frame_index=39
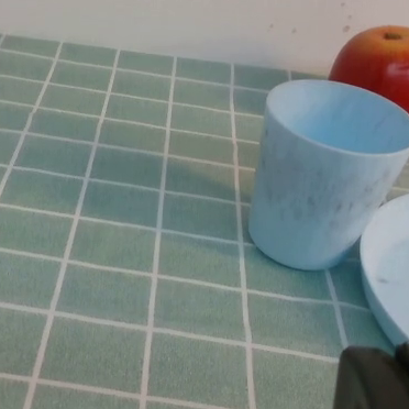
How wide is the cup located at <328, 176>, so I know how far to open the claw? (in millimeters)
about 70 millimetres

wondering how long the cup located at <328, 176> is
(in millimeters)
about 107 millimetres

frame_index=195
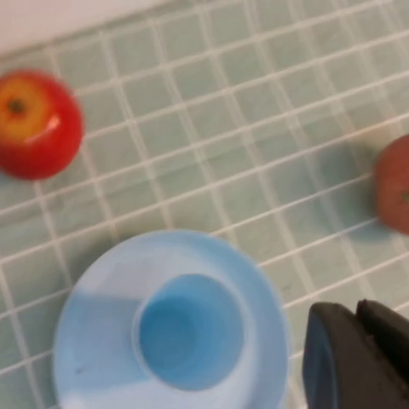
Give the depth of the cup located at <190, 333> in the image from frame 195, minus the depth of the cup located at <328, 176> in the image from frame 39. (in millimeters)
101 millimetres

